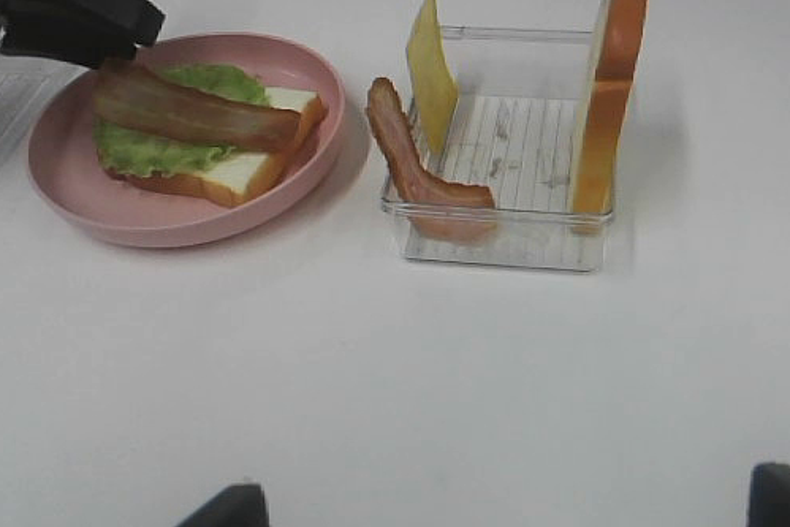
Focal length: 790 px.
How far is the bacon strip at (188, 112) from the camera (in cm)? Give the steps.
Physical span ≈ 12.5 cm
Edges: (96, 85), (288, 142)
Span in the image = sqrt((288 - 96)^2 + (142 - 85)^2) = 200 px
Distance from the camera = focal length * physical span / span in the image = 790 * 12.5 / 200 = 49.4 cm
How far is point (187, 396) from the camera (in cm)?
41.7
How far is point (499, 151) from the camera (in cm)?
54.2
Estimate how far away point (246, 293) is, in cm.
46.3
